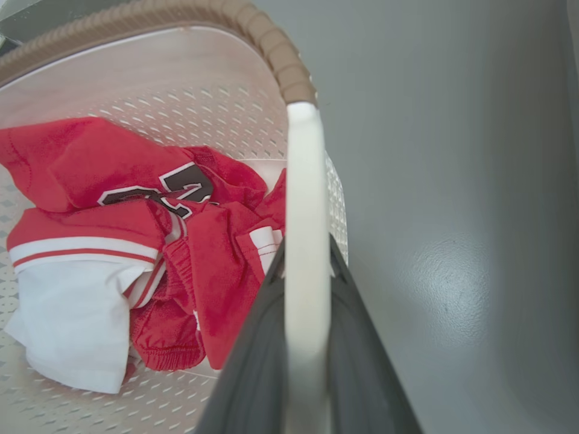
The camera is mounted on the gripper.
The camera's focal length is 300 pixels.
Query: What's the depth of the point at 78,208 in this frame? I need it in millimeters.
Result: 202 millimeters.
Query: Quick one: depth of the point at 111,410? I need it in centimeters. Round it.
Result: 20 centimeters.
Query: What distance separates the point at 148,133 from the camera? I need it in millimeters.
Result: 209 millimeters.
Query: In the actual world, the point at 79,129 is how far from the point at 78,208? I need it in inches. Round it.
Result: 2 inches.
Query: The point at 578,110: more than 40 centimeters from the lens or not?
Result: No.
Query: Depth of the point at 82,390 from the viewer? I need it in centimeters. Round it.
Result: 22 centimeters.
